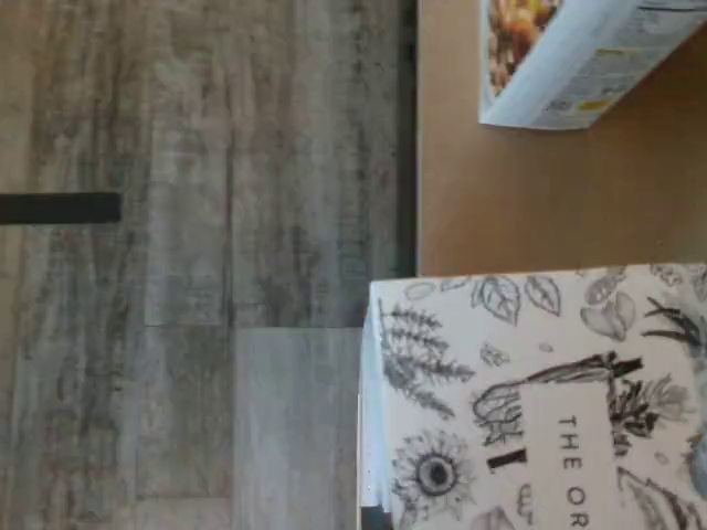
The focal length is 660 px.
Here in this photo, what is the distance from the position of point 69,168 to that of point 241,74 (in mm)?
119

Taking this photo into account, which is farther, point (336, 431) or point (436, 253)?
point (336, 431)

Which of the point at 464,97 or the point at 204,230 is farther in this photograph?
the point at 204,230

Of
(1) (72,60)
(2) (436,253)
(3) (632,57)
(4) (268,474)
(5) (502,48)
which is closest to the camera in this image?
(3) (632,57)

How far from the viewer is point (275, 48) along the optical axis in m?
0.42

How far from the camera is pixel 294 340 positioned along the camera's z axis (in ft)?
1.30

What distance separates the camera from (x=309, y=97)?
0.42 m

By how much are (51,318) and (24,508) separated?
0.348 feet

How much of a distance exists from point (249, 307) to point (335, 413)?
0.267ft

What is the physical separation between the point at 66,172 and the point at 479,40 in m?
0.25

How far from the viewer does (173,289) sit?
0.40 m

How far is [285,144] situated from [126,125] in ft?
0.32

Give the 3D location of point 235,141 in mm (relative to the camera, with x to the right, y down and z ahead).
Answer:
(-79, -84, 413)

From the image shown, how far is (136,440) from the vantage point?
0.38 m

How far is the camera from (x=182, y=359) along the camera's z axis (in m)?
0.39

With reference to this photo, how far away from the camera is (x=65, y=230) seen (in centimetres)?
39.7

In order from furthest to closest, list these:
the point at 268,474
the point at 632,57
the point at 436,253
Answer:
the point at 268,474
the point at 436,253
the point at 632,57

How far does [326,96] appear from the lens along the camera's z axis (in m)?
0.42

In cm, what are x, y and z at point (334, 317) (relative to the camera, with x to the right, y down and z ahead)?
(-1.7, 2.4, 40.2)

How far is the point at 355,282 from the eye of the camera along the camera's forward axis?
1.333ft

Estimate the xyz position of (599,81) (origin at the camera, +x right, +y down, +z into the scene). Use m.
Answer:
(0.102, -0.085, 0.290)

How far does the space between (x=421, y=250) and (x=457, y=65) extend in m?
0.10

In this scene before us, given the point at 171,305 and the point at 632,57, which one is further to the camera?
the point at 171,305
